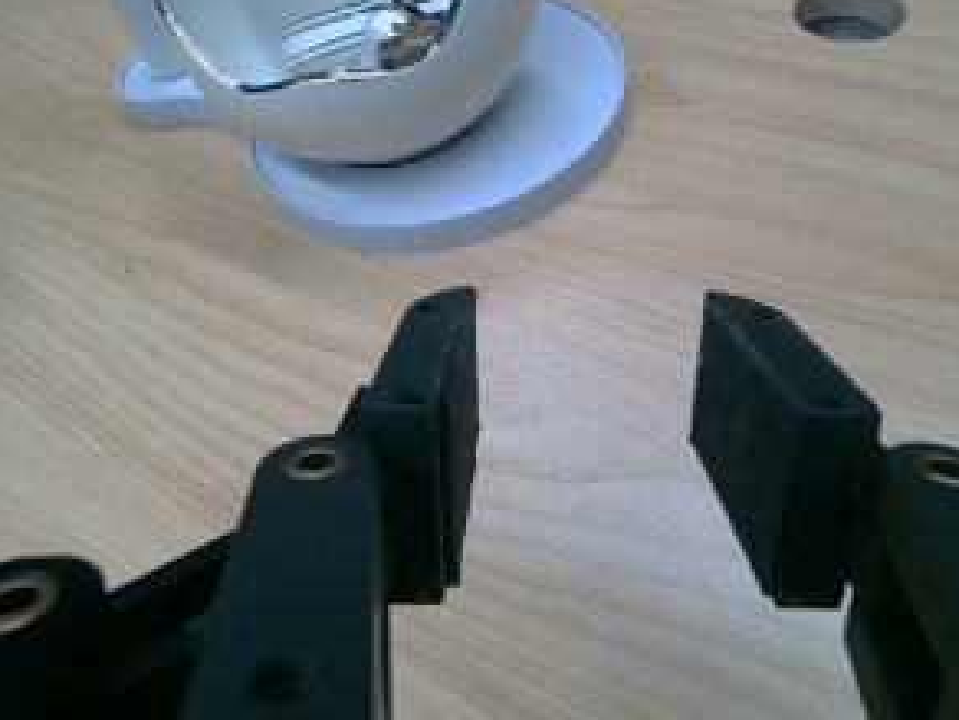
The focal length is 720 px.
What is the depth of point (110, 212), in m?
0.316
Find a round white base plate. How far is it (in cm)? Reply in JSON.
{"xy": [441, 202], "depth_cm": 27.0}
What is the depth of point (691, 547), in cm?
19.5
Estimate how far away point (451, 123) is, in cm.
25.8
